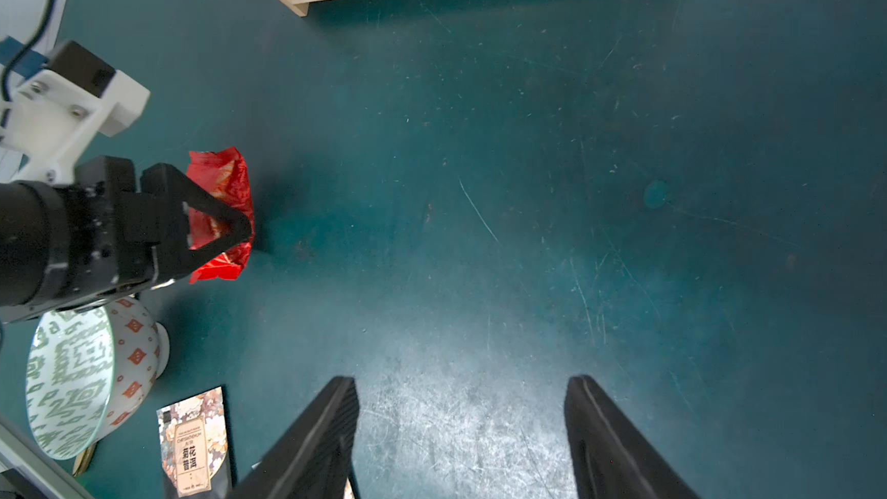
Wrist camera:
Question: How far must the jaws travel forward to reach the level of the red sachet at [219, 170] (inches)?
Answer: approximately 7.1 in

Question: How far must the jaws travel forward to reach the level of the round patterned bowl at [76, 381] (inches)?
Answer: approximately 5.4 in

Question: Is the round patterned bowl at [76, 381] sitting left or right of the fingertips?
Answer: left

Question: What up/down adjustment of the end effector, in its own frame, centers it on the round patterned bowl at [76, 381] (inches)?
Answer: down 6.8 in

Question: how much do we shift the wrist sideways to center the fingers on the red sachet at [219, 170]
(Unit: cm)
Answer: left 17.9 cm

